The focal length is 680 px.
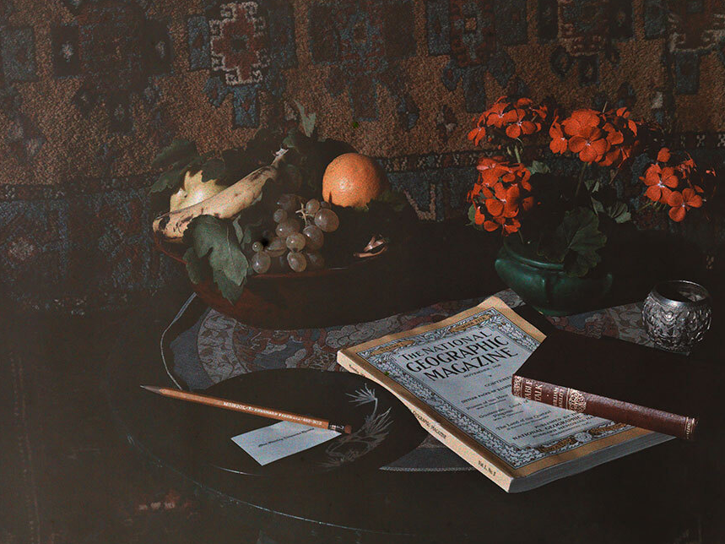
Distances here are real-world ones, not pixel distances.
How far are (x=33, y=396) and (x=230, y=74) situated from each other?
706mm

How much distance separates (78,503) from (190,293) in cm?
47

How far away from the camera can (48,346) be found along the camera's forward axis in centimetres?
139

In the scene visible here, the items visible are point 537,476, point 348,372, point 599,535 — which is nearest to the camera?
point 537,476

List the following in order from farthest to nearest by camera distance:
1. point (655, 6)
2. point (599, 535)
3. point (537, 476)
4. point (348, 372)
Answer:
point (655, 6) > point (599, 535) > point (348, 372) > point (537, 476)

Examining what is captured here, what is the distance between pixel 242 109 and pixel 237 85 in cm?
5

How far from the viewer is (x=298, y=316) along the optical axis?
835 mm

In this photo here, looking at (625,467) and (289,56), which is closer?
(625,467)

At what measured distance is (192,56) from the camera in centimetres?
130

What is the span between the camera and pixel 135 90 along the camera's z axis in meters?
1.31

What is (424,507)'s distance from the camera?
0.60 m

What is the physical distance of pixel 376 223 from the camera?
870mm

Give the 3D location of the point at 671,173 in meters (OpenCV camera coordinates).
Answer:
(0.36, -0.12, 0.79)

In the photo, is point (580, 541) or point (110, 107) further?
point (110, 107)

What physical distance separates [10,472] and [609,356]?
990mm

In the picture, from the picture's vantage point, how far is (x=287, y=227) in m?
0.81

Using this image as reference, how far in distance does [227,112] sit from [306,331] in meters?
0.64

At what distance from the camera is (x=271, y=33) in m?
1.29

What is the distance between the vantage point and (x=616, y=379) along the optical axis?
67 cm

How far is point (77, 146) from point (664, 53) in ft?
3.83

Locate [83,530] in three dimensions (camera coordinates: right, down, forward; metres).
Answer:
(-0.47, 0.44, 1.17)

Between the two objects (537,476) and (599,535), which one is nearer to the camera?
(537,476)

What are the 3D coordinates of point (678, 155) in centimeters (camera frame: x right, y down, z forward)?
(38, -14, 81)
